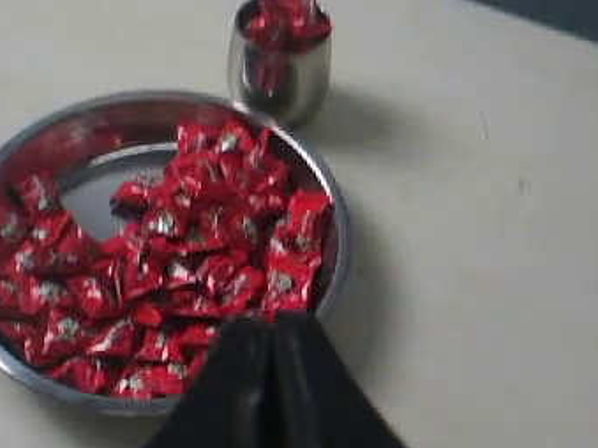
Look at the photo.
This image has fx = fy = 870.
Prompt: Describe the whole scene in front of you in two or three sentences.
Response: A wide, round metal tray sits on a pale surface, mostly covered with small, shiny red-wrapped pieces that look like candies. Just behind it is a small metal cup filled with similar red pieces. The right side of the surface is mostly bare, and my dark gripper is blurry at the bottom of the view.

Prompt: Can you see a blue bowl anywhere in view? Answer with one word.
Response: No

Prompt: Where along the depth axis is point (455, 378), counting from the camera, in m? A rough figure will do.
Response: Estimated at 0.52 metres.

Prompt: Tell me the distance from the viewpoint to point (288, 194). Give it in m. A rough figure will do.
Response: It's roughly 0.57 metres from the lens.

Prompt: what depth is the steel bowl at (89, 133) at
Give it in m. A rough figure will do.
Response: About 0.58 metres from the camera.

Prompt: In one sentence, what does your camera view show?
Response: It shows a round metal tray and a small metal cup, both holding red-wrapped pieces that look like candies, on a pale surface with my dark gripper at the bottom edge.

